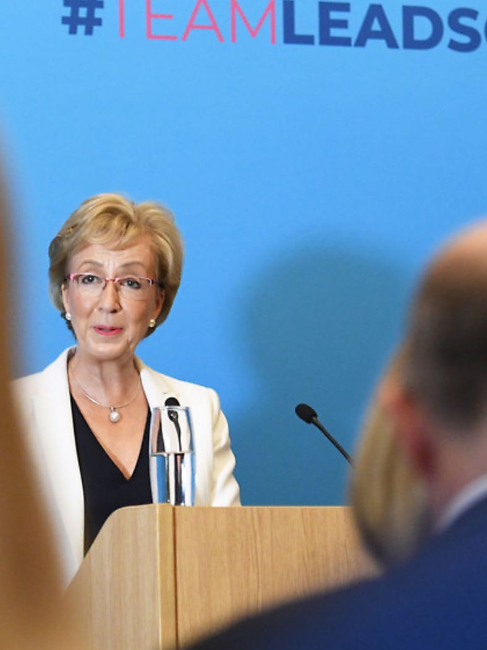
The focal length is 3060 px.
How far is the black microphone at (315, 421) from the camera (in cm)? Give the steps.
Edge pixels: (297, 404), (353, 461)
True size parallel to the image plane ≈ 23.6 cm
Size in pixels = sqrt((353 - 297)^2 + (461 - 404)^2) = 80 px
Depth = focal length * true size / size in pixels = 3060 * 23.6 / 80 = 902.7 cm
